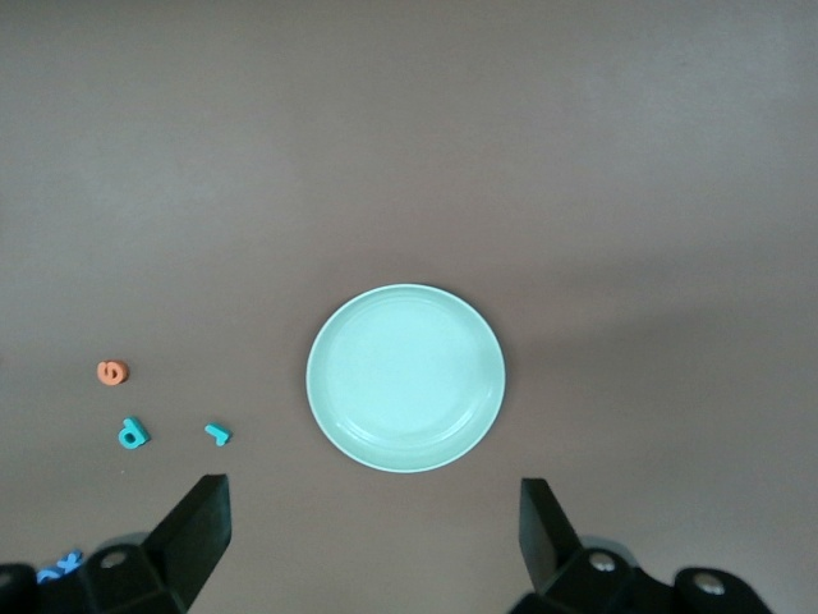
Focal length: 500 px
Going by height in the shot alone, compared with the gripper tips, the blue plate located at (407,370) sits higher.
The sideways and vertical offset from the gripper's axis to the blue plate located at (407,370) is 0.9 cm to the right and 4.4 cm down.
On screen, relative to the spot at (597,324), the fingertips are lower.
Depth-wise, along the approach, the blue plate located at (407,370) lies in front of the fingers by 34.8 cm.
